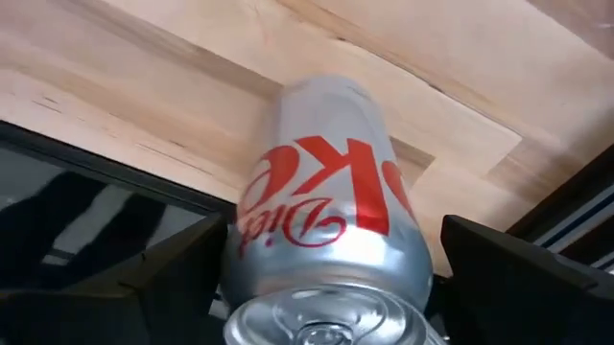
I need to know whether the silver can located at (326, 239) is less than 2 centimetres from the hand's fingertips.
no
